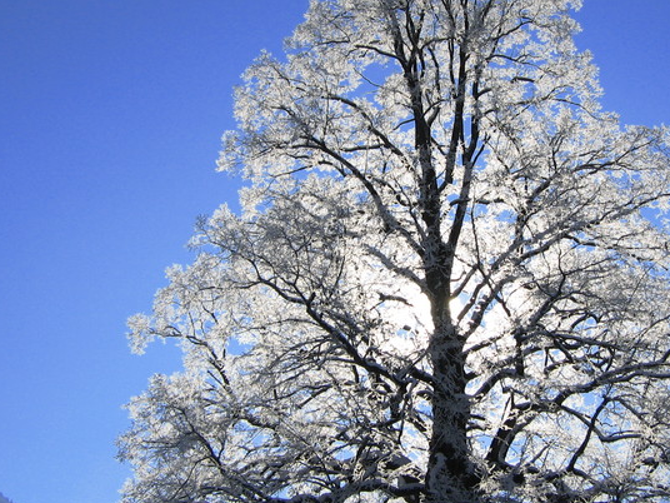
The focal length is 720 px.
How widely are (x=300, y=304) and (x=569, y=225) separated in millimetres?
4945

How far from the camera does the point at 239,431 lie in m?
13.0

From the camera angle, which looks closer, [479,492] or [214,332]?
[479,492]

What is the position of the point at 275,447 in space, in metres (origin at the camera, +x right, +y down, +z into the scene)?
(-0.98, 3.31, 12.53)

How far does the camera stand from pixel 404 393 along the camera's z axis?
39.7ft

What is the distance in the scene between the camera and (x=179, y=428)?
12292mm

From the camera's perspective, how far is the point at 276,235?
12.3 m

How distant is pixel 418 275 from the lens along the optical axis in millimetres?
13336

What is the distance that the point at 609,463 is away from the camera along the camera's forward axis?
38.9 feet

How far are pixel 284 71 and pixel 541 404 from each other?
8.11 m

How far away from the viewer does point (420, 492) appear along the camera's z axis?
1243cm

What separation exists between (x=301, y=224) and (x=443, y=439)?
432 centimetres

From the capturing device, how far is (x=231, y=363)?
13.5 meters

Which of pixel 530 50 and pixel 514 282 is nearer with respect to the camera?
pixel 514 282

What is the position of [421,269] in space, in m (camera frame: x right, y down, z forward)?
(1.60, 0.33, 13.19)

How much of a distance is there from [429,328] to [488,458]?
247cm

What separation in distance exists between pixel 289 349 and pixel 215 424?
172 centimetres

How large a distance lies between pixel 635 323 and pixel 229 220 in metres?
7.38

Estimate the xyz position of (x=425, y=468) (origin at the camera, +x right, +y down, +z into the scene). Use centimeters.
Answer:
(156, 369, 1232)

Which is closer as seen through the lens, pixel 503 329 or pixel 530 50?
pixel 503 329

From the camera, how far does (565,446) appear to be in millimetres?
12522
